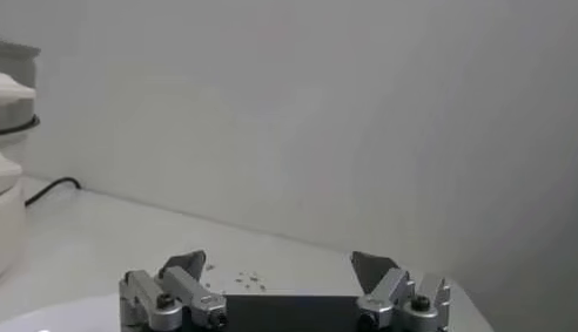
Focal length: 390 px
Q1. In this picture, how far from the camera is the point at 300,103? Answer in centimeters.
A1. 57.0 cm

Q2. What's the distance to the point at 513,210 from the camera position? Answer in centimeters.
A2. 56.5 cm

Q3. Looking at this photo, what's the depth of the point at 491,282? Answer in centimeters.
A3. 58.8 cm

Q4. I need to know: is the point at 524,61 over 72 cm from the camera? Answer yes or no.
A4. No

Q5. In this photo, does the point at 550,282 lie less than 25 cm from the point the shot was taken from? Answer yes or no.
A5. No

